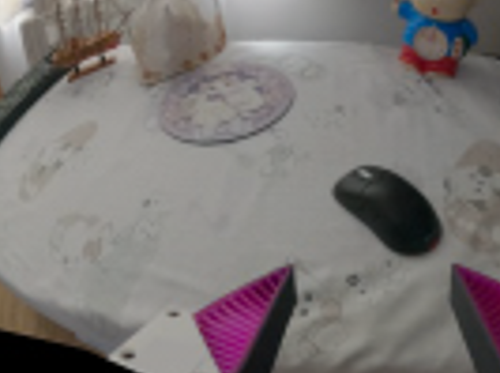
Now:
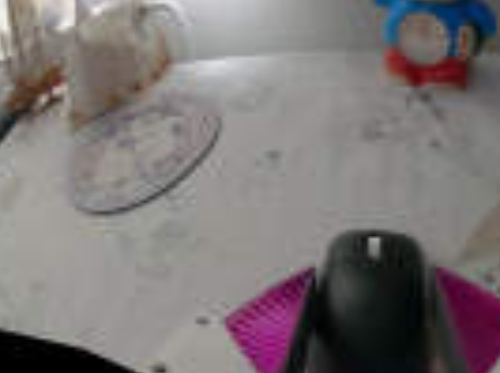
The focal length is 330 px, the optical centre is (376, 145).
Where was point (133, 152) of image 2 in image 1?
[226, 103]
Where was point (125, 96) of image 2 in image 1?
[196, 62]
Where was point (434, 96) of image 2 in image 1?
[434, 80]
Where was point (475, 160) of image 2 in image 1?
[461, 120]
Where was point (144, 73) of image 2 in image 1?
[210, 46]
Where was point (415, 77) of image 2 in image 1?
[421, 67]
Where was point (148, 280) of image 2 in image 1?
[272, 179]
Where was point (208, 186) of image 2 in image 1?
[301, 125]
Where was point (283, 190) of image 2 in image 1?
[352, 128]
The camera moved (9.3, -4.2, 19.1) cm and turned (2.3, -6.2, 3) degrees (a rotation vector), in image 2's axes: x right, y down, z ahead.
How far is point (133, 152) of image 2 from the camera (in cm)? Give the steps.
In image 1: (226, 103)
Lens distortion: too large to triangulate
Depth by eye ≈ 29.3 cm
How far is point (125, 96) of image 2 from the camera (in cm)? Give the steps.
In image 1: (196, 62)
Lens distortion: too large to triangulate
Depth by eye ≈ 38.0 cm
